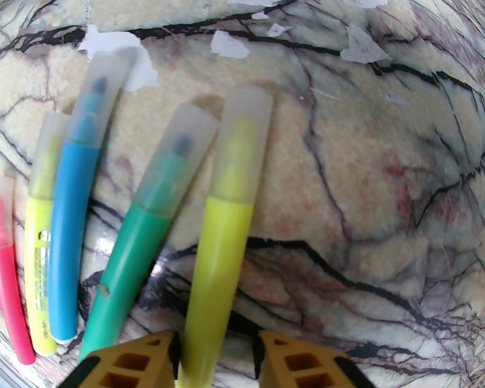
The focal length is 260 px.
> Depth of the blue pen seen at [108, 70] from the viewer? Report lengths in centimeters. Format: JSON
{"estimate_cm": 8.2}
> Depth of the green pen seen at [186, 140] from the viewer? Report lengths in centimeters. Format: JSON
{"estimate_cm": 8.6}
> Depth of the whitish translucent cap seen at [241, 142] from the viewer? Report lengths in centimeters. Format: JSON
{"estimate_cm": 8.1}
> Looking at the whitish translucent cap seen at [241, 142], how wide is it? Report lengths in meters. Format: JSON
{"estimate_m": 0.016}
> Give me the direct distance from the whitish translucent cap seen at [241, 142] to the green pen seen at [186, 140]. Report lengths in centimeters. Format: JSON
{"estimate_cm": 1.9}
